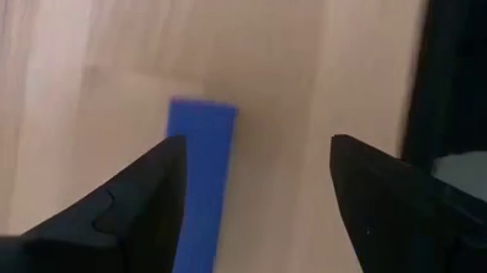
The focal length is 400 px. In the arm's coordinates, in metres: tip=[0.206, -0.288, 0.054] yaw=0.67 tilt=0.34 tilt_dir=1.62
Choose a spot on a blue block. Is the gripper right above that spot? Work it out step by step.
Blue block: at (199, 118)
Spot straight below the gripper: (215, 122)
Offset right in the image: about -0.010 m
Offset up in the image: about 0.005 m
Image right, in the arm's axes = (cos(yaw), sin(yaw)) = (cos(0.67), sin(0.67)) = (0.784, 0.621)
Image up, in the arm's axes = (-sin(yaw), cos(yaw)) = (-0.621, 0.784)
Move = offset right * image right + offset up * image up = -0.010 * (0.784, 0.621) + 0.005 * (-0.621, 0.784) = (-0.011, -0.002) m
New position = tip + move = (0.206, -0.288) + (-0.011, -0.002) = (0.195, -0.290) m
Length of the move = sqrt((-0.011)^2 + (-0.002)^2) = 0.011 m
Lined up (within 0.02 m)? 0.011 < 0.02, so yes
